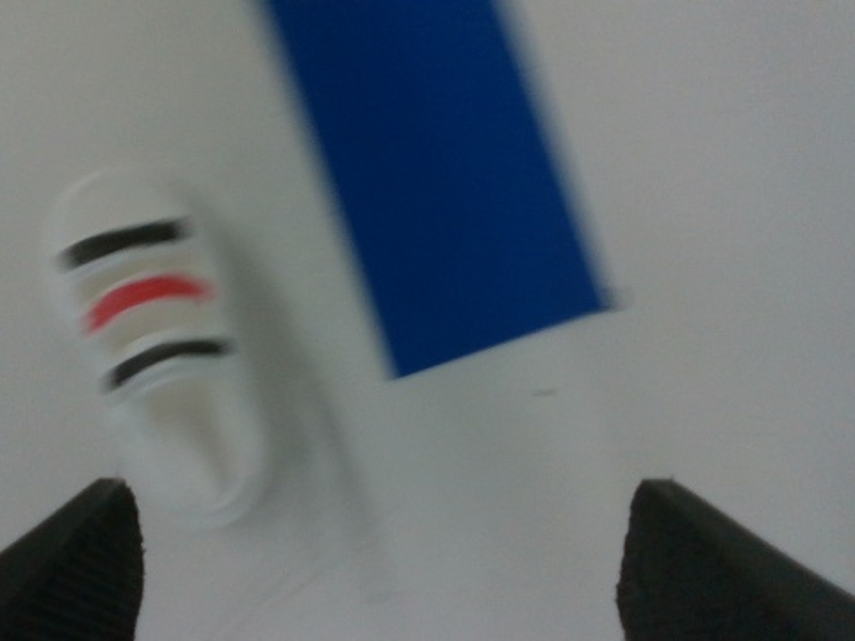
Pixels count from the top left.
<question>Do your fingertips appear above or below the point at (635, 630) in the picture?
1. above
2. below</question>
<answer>1</answer>
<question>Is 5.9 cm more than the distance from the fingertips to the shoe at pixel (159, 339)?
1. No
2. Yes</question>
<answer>1</answer>
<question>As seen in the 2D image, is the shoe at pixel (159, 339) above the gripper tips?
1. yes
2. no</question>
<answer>1</answer>
